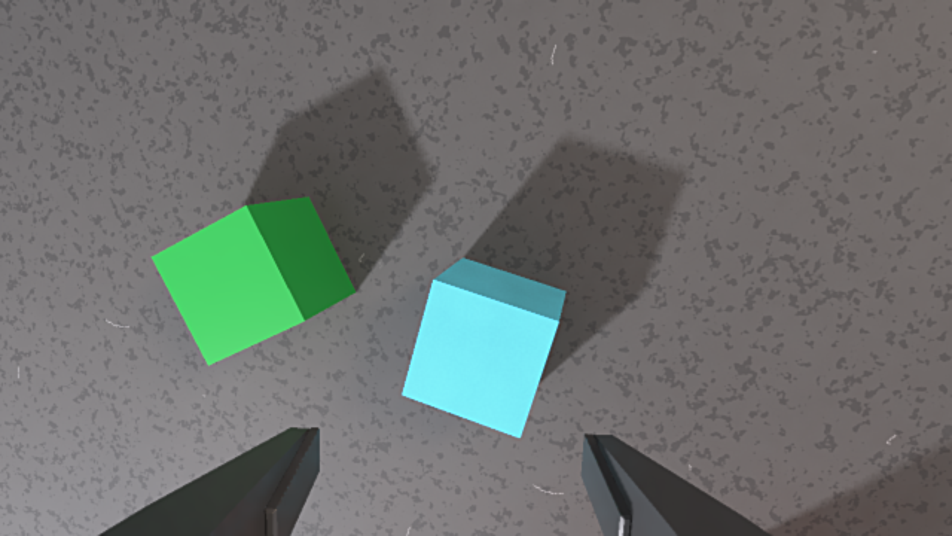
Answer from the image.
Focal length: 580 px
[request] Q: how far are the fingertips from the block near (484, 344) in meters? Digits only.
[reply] 0.068
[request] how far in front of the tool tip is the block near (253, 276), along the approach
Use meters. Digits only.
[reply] 0.084
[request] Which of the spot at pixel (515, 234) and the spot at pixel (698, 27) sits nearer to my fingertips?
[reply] spot at pixel (515, 234)
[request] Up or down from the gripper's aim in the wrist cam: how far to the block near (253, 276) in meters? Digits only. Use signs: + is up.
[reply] +0.018
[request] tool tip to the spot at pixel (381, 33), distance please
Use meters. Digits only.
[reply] 0.155
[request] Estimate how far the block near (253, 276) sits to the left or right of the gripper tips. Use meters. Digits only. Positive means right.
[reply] -0.066
